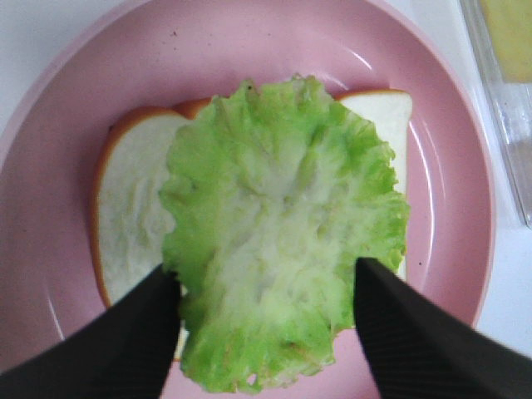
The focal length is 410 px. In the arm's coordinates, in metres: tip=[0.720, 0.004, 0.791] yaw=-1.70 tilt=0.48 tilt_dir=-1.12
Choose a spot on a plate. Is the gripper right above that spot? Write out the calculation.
Plate: pixel (163, 53)
Where the gripper would land: (264, 289)
Gap right in the picture ≈ -0.020 m
Gap up in the picture ≈ 0.073 m
Picture right, in the arm's axes = (cos(yaw), sin(yaw)) = (cos(-1.70), sin(-1.70)) = (-0.129, -0.992)
Picture up, in the arm's axes = (-sin(yaw), cos(yaw)) = (0.992, -0.129)
Move = gap right × picture right + gap up × picture up = -0.020 × (-0.129, -0.992) + 0.073 × (0.992, -0.129) = (0.075, 0.010) m
Target = tip + move = (0.720, 0.004) + (0.075, 0.010) = (0.795, 0.014) m
Length of the move = √(0.075² + 0.010²) = 0.076 m
Lined up (within 0.02 m)? 0.076 ≥ 0.02, so no
